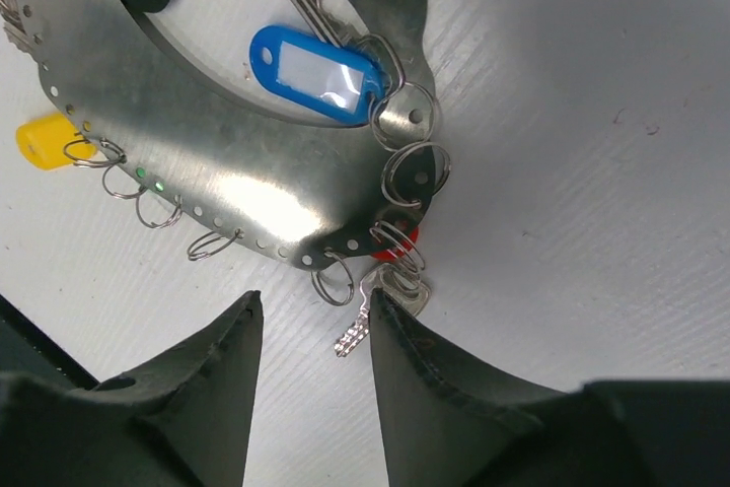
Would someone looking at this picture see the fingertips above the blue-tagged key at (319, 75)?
No.
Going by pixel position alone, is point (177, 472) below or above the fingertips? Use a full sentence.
Point (177, 472) appears below the fingertips in the shot.
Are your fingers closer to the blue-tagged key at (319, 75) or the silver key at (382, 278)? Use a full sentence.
The hand is nearer to either the blue-tagged key at (319, 75) or the silver key at (382, 278), and that one is the silver key.
